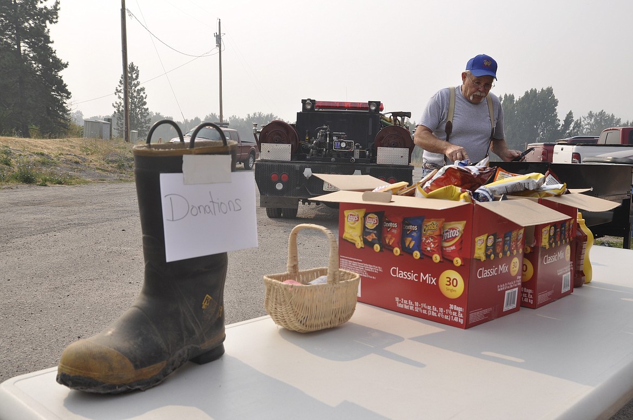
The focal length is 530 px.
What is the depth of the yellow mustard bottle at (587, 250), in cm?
182.0
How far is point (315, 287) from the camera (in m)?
1.280
